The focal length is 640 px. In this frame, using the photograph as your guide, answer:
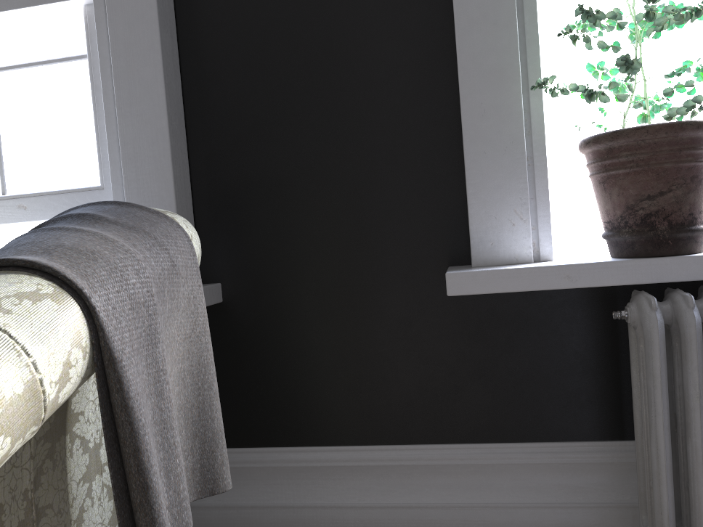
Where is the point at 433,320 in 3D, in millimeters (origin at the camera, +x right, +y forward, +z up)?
(270, 2110, -187)

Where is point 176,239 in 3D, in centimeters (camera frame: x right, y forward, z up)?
(-32, 117, 4)

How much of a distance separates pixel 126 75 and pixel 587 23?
1444 millimetres

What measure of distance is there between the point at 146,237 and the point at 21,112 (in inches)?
61.4

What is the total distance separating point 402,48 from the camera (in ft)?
6.83

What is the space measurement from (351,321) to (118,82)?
1.10m

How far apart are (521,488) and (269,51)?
5.42 feet

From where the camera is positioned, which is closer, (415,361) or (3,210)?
(415,361)

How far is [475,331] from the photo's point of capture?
2087 mm

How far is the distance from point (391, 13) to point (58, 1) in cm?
112

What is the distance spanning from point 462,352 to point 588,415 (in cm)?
44

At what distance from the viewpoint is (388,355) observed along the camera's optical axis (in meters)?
2.14

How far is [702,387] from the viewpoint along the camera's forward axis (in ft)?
5.30

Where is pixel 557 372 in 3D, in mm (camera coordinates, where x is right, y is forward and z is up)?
(654, 2049, -345)

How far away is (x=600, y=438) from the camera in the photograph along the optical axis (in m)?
2.04

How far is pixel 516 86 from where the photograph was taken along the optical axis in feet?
6.21

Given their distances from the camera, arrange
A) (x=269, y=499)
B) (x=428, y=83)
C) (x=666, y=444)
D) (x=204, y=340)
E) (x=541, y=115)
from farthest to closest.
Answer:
(x=269, y=499) > (x=428, y=83) > (x=541, y=115) > (x=666, y=444) > (x=204, y=340)

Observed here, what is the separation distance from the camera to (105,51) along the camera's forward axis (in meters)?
2.15

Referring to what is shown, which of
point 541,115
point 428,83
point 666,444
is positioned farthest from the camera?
point 428,83

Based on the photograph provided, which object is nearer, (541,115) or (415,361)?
(541,115)

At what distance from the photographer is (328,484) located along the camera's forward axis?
85.7 inches

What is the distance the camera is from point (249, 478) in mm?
2227

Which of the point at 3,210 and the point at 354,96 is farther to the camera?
the point at 3,210
